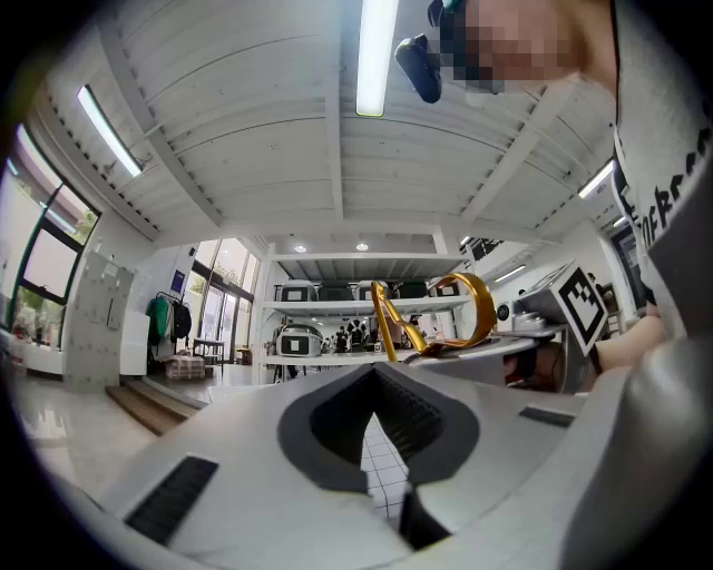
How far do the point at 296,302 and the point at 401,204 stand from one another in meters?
1.862

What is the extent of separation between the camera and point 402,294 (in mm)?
1426

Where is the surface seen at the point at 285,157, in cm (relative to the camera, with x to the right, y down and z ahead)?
(-80.7, -129.8, 139.4)

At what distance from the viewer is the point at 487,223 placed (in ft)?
7.969

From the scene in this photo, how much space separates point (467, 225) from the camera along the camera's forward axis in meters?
2.351

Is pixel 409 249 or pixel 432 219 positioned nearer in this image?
pixel 432 219

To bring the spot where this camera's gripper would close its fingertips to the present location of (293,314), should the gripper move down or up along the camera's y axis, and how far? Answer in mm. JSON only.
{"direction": "down", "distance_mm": 260}

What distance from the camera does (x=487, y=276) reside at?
15.898ft

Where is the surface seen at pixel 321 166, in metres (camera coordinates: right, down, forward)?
(-0.460, -1.258, 1.558)

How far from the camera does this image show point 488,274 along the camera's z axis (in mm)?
4649

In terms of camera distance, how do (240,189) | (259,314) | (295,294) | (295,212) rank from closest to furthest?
(259,314) → (295,294) → (240,189) → (295,212)

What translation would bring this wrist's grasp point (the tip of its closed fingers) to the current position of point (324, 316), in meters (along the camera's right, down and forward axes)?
(-0.427, 0.296, 1.621)

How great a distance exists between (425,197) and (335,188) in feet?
3.888

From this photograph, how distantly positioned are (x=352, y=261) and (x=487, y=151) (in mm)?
1921

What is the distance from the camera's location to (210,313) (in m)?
3.440

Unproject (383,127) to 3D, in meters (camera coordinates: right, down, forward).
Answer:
(0.174, -1.421, 1.194)

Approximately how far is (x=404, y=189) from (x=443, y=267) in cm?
108.8

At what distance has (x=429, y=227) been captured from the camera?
7.505ft

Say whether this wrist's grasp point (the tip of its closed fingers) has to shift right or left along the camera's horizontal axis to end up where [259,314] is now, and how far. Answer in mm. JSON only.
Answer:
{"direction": "left", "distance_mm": 811}

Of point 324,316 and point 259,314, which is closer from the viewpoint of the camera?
point 259,314

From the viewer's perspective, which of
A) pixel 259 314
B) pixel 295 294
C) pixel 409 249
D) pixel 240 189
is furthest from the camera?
pixel 409 249

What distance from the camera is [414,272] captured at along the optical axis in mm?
1815

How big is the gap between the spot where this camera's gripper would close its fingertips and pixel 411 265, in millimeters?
1605

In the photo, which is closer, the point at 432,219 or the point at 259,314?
the point at 259,314

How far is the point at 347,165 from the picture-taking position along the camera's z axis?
1.578 meters

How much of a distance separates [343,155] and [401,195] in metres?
0.898

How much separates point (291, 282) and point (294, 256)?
0.224 meters
